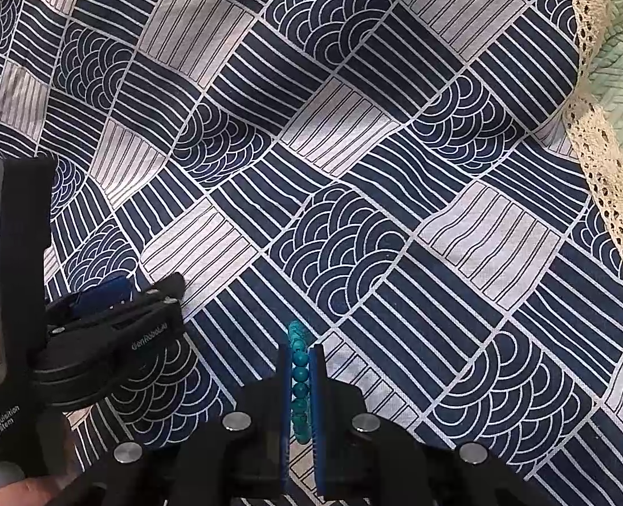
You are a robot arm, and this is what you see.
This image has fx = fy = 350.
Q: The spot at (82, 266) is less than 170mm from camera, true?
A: No.
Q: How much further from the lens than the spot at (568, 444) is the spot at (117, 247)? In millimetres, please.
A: 139mm.
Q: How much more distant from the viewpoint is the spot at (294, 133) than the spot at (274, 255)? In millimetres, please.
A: 41mm.
